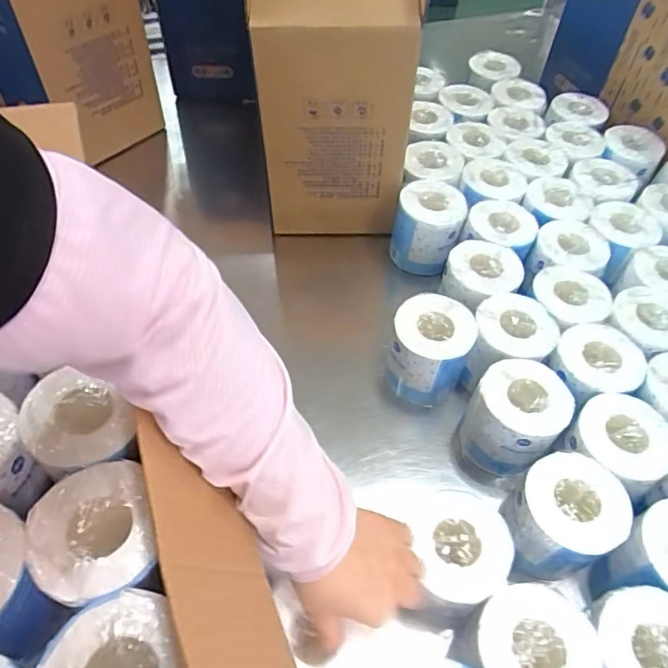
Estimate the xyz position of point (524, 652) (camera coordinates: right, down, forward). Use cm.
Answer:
(15.5, 26.0, 43.1)

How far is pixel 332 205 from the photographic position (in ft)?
2.740

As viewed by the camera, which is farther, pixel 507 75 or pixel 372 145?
pixel 507 75

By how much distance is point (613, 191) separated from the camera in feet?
2.717

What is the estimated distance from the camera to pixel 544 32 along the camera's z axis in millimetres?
1466

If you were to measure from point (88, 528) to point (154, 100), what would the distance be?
863mm

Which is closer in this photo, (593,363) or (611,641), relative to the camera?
(611,641)

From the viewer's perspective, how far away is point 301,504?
1.147ft

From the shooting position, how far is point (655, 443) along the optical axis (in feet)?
1.810

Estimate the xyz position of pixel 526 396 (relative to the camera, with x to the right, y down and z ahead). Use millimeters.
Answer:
(210, 68, 576)

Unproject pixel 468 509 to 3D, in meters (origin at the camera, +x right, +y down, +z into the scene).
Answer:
(0.128, 0.168, 0.504)

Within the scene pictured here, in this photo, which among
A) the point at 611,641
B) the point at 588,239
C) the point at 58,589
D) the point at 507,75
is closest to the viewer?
the point at 58,589

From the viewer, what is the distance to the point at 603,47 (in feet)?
3.511

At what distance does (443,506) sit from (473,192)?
49.8cm

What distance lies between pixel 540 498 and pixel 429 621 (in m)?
0.165

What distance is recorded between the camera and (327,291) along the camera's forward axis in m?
0.924

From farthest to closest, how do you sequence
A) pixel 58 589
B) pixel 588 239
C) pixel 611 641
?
pixel 588 239
pixel 611 641
pixel 58 589

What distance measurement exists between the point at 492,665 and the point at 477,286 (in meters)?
0.424

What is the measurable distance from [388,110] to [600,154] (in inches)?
16.26

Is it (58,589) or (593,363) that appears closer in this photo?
(58,589)

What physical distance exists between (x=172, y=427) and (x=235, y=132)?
40.47 inches

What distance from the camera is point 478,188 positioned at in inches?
32.10

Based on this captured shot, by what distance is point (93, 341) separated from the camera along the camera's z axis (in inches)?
9.86
